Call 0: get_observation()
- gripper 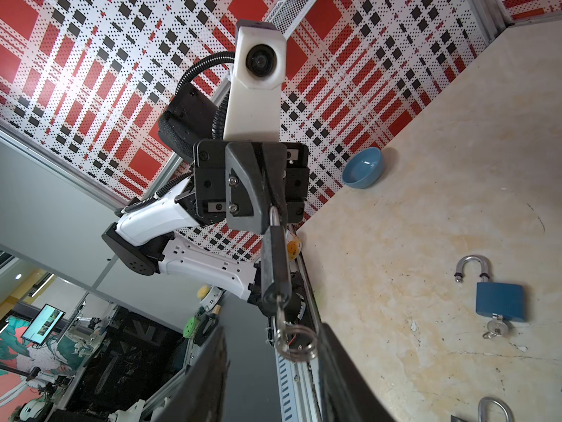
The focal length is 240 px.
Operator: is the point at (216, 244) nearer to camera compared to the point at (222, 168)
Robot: no
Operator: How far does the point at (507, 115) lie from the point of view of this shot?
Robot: 45.6 centimeters
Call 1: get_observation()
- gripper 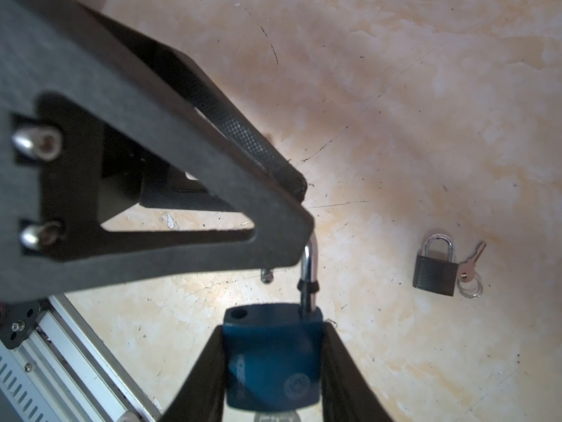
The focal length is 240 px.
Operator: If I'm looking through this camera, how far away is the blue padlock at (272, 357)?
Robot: 8.4 centimeters
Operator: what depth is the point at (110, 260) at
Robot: 5.9 centimeters
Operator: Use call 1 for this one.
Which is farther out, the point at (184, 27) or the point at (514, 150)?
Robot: the point at (184, 27)
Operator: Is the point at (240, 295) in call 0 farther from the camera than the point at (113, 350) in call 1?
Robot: yes
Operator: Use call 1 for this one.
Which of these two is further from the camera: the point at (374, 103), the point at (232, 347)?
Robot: the point at (374, 103)
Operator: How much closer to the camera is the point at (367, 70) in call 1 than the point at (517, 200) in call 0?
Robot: 12.3 centimeters
